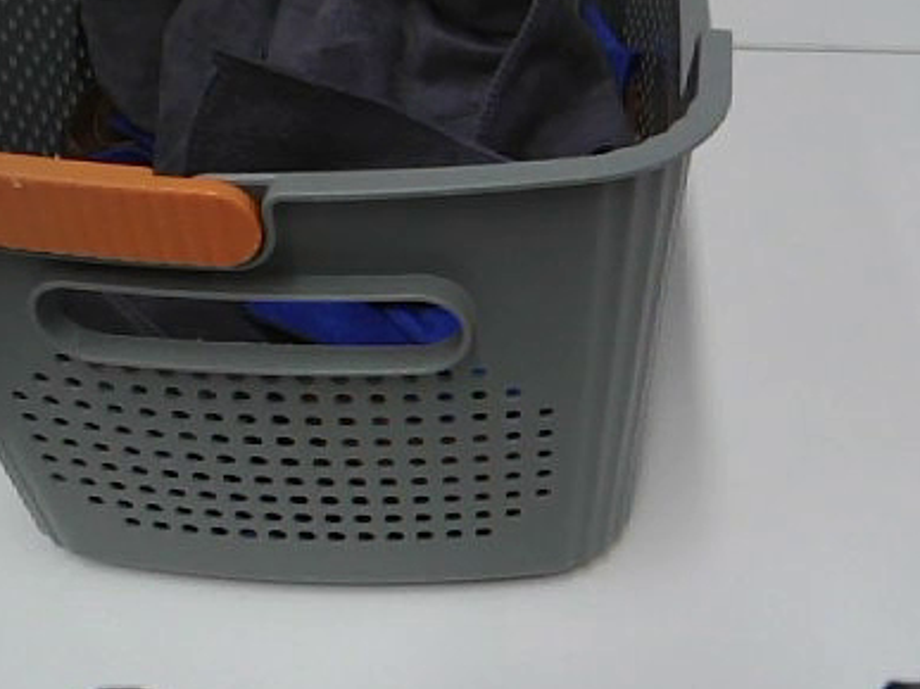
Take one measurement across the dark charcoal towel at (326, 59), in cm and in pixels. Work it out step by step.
Physical size ≈ 22.3 cm
Edge pixels: (91, 59), (609, 59)
Size in pixels = 609 - 91 = 518 px
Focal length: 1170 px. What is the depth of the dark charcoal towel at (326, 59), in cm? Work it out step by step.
Distance = focal length · physical size / size in pixels = 1170 · 22.3 / 518 = 50.4 cm
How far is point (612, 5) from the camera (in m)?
0.575
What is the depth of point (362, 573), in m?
0.425
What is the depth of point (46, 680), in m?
0.411
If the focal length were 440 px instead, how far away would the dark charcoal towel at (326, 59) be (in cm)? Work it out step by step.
Distance = focal length · physical size / size in pixels = 440 · 22.3 / 518 = 18.9 cm
